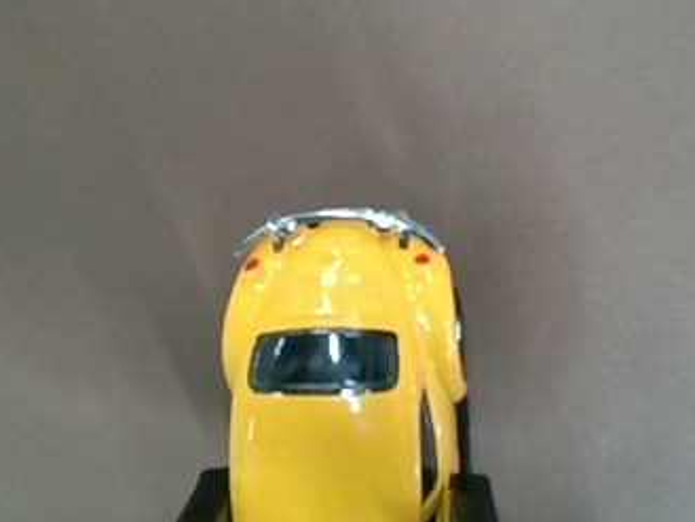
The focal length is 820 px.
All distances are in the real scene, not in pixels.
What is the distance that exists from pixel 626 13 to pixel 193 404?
0.127 metres

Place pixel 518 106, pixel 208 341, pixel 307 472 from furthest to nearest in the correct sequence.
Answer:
pixel 208 341 → pixel 518 106 → pixel 307 472

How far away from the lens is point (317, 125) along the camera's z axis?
0.174 meters

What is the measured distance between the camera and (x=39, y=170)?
18.6cm

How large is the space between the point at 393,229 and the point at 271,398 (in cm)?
4.1

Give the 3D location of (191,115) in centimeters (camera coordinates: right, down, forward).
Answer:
(-3.3, -3.2, 17.8)

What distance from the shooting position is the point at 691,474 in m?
0.176

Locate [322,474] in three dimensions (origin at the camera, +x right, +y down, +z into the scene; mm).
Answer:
(-4, 37, 145)

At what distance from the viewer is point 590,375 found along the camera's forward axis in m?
0.175

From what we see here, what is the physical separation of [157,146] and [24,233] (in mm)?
38

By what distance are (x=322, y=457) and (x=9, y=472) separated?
98 millimetres

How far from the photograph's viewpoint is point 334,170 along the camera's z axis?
6.88 inches

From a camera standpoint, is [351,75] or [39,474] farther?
[39,474]

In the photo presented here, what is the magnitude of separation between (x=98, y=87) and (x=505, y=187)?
0.298 ft

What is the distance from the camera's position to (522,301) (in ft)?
0.571

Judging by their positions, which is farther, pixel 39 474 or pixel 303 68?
pixel 39 474

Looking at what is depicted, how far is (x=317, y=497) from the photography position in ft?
0.478

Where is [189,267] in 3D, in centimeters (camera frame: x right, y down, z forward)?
(-3.5, 0.1, 18.5)

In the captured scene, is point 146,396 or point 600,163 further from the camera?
point 146,396

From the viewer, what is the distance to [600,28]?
0.523 ft

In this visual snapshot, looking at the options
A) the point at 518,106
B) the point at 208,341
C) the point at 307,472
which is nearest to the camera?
the point at 307,472

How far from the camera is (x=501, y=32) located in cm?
16.3

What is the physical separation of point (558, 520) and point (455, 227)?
71mm
